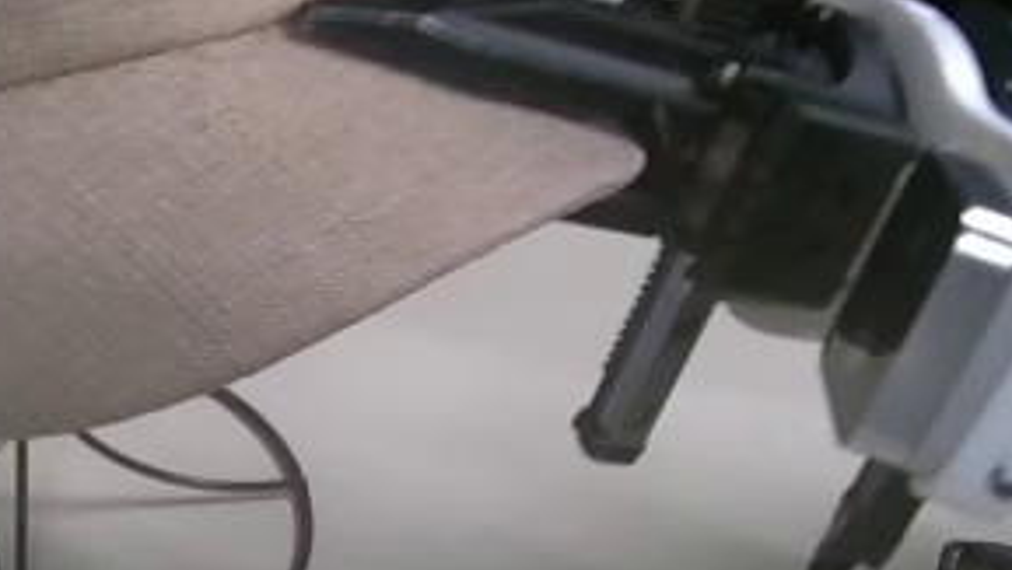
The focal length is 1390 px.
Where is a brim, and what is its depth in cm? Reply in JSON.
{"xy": [82, 250], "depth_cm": 18.7}
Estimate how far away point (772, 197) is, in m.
0.216
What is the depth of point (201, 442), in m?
0.403
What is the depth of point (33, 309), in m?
0.188
